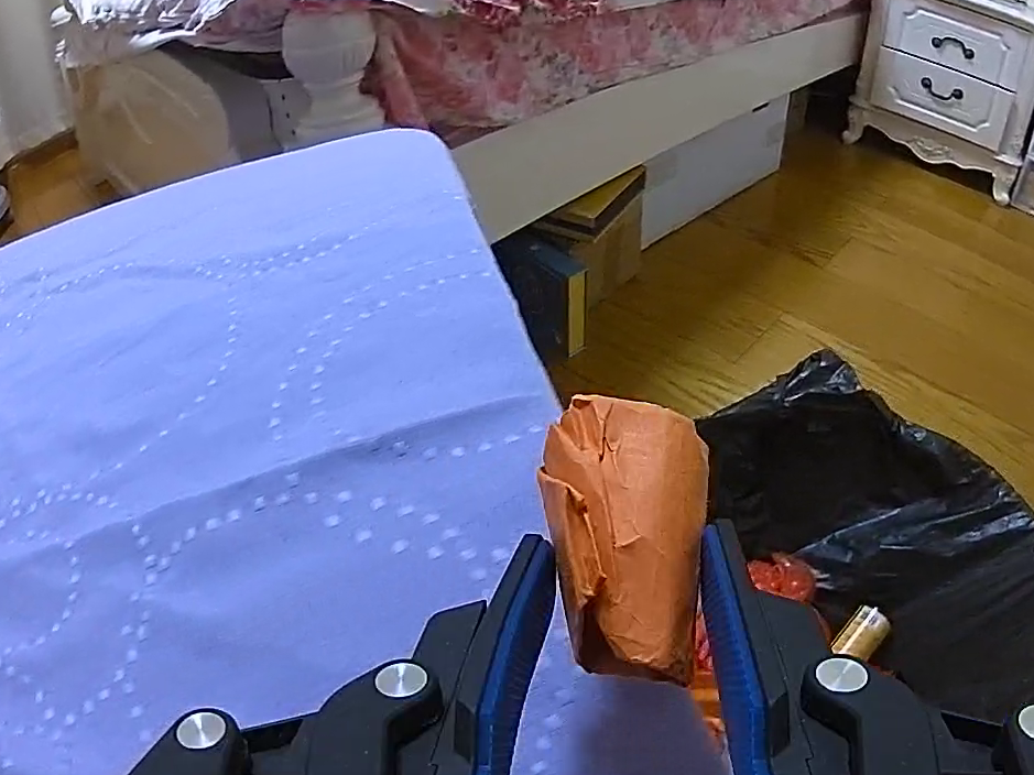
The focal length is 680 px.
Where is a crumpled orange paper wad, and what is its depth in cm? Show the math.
Position in the image: (624, 543)
Endpoints: (551, 536), (700, 543)
Size in pixels = √((700 − 551)² + (543 − 536)²) = 149 px
True size ≈ 2.6 cm
Distance from the camera = focal length × true size ÷ size in pixels = 680 × 2.6 ÷ 149 = 11.9 cm
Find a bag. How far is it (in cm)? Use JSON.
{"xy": [892, 504], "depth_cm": 38.5}
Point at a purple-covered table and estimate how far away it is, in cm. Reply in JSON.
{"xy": [121, 482], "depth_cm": 17.3}
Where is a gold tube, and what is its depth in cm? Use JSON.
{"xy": [859, 628], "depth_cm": 34.4}
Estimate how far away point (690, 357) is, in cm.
112.4
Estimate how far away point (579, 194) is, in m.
1.023
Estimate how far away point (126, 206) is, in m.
0.310
